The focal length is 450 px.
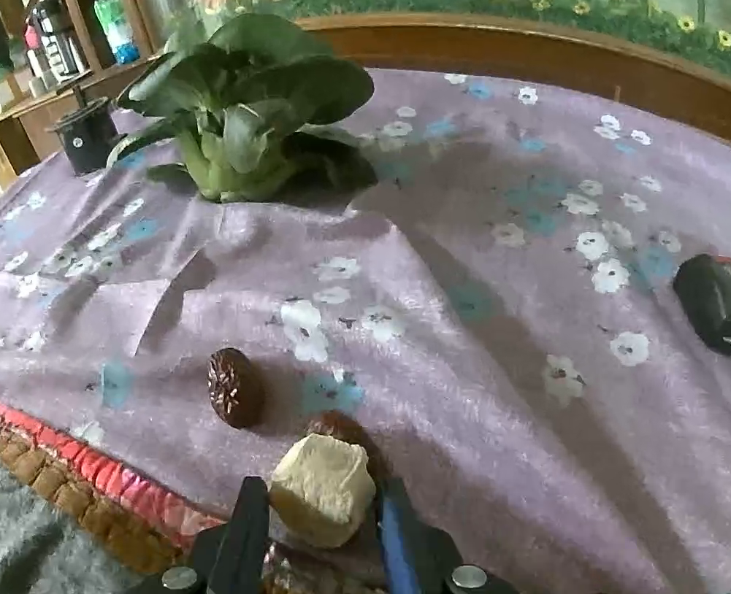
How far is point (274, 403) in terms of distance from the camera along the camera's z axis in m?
0.153

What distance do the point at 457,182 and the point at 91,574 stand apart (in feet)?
0.861

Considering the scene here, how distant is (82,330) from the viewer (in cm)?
19.4

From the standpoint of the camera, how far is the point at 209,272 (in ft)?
0.693

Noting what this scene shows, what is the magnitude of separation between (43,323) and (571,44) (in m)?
1.075

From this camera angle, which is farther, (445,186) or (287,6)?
(287,6)

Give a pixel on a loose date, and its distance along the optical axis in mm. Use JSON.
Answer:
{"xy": [235, 387], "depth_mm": 146}

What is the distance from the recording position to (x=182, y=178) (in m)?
0.307

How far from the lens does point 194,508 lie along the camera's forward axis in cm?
11.9

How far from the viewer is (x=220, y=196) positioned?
0.254 metres

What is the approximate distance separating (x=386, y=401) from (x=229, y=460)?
5.6 centimetres

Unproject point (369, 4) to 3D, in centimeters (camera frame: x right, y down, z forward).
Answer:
(3.3, -74.0, 95.9)

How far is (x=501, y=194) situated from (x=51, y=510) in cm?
26.6

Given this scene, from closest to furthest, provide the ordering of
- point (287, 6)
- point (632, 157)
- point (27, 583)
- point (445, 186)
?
point (27, 583)
point (445, 186)
point (632, 157)
point (287, 6)

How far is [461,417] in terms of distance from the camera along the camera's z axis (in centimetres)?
13.1

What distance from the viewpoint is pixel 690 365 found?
15.2cm

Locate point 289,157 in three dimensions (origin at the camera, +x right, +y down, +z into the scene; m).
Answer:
(-0.043, -0.085, 0.258)

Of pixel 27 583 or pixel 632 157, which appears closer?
pixel 27 583

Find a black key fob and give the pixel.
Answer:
(730, 302)
